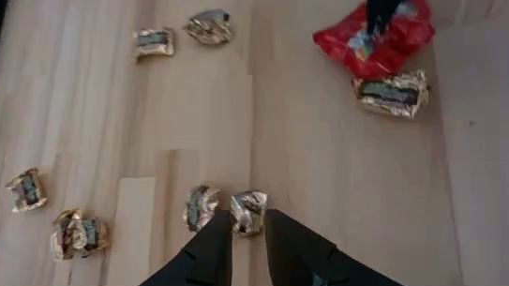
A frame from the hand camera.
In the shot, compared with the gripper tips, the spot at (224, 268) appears lower.
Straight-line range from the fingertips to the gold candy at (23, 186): 12 in.
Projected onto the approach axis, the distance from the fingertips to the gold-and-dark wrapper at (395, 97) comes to 5 in.
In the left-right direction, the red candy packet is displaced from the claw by 4 in to the right.
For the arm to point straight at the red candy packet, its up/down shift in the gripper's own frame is 2 in up.
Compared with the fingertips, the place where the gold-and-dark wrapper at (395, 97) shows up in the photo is higher.
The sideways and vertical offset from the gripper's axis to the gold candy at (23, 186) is 9 in to the left and 3 in down.
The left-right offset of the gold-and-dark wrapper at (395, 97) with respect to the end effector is 5 in to the right.
